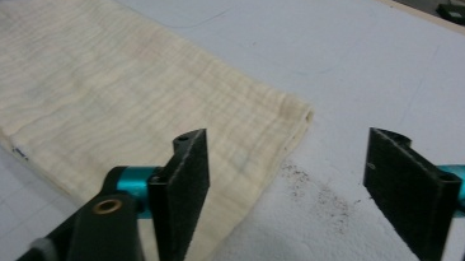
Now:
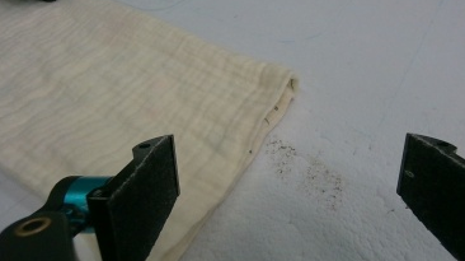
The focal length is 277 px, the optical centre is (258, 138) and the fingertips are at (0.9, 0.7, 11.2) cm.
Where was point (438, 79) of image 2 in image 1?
[432, 122]
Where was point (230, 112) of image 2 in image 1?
[253, 137]
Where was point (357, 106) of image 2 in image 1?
[362, 140]
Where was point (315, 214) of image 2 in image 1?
[325, 236]
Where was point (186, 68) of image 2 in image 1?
[212, 90]
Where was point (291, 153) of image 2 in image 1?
[304, 178]
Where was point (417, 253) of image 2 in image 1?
out of view
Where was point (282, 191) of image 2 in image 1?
[296, 212]
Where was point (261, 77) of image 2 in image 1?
[282, 107]
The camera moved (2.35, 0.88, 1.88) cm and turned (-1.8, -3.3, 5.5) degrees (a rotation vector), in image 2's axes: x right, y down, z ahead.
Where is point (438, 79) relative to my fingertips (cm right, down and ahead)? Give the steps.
Match in image 1: (432, 122)
Lens distortion: small
Without the rotation = (432, 122) rotated by (1.8, 3.3, -5.5) degrees = (453, 94)
Disparity in x = 453 - 438 = 15 px
Pixels from centre = 453 - 258 = 195 px
Depth = (focal length · move right - pixels from centre · move ahead) / disparity = (277 · 2.35 - 195 · 1.88) / 15 = (650.95 - 366.6) / 15 = 284.35 / 15 = 19.0 cm
Right of the camera = (x - centre x) · depth / focal length = (438 - 258) · 19.0 / 277 = 12.3 cm
Down from the camera = (y - centre y) · depth / focal length = (79 - 138) · 19.0 / 277 = -4.0 cm
From the fingertips = (right, down, depth) - fingertips = (12.3, -4.0, 19.0) - (0.9, 0.7, 11.2) = (11.4, -4.7, 7.8) cm
Between the fingers? no
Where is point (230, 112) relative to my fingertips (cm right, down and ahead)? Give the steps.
Match in image 1: (253, 137)
Lens distortion: small
Without the rotation = (253, 137) rotated by (1.8, 3.3, -5.5) degrees = (268, 128)
Disparity in x = 268 - 230 = 38 px
Pixels from centre = 268 - 258 = 10 px
Depth = (focal length · move right - pixels from centre · move ahead) / disparity = (277 · 2.35 - 10 · 1.88) / 38 = (650.95 - 18.8) / 38 = 632.15 / 38 = 16.6 cm
Right of the camera = (x - centre x) · depth / focal length = (230 - 258) · 16.6 / 277 = -1.7 cm
Down from the camera = (y - centre y) · depth / focal length = (112 - 138) · 16.6 / 277 = -1.6 cm
From the fingertips = (right, down, depth) - fingertips = (-1.7, -1.6, 16.6) - (0.9, 0.7, 11.2) = (-2.6, -2.3, 5.4) cm
Between the fingers? no
